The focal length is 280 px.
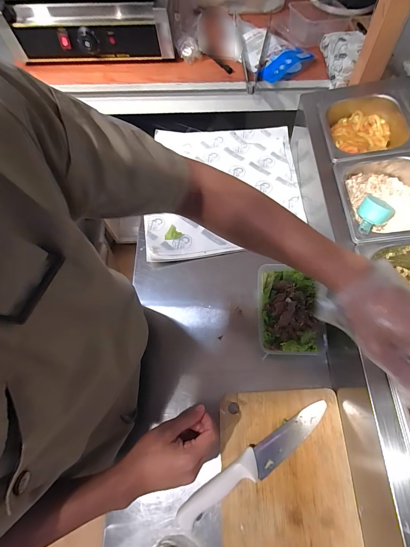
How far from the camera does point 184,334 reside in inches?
22.69

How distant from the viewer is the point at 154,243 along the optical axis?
0.634 m

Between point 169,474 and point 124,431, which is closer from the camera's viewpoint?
point 169,474

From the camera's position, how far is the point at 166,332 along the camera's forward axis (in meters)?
0.577

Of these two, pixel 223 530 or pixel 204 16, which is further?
pixel 204 16

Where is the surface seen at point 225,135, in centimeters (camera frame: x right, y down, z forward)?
(6.2, -36.4, 76.1)

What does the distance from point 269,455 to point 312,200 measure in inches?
20.81

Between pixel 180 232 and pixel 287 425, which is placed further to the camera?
pixel 180 232

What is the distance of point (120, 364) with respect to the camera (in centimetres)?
37.5

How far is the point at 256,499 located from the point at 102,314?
361 mm

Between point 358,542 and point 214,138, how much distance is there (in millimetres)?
857

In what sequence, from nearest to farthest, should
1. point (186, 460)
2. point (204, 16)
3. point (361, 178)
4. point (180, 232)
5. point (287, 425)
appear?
point (186, 460)
point (287, 425)
point (361, 178)
point (180, 232)
point (204, 16)

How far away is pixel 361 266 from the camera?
0.921 feet

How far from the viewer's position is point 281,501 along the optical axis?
406 millimetres

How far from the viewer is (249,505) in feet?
1.350

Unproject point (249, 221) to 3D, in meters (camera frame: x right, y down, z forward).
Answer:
(0.053, -0.058, 0.318)

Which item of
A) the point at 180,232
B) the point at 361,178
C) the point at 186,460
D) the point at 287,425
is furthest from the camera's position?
the point at 180,232

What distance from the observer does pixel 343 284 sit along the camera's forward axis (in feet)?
0.928

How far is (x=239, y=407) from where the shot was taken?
0.473 meters

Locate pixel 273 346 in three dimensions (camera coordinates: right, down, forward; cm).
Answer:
(12.4, 12.9, 48.4)

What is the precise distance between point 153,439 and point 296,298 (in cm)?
30.0

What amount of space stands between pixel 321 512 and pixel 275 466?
3.49 inches

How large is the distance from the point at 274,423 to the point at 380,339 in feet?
0.896
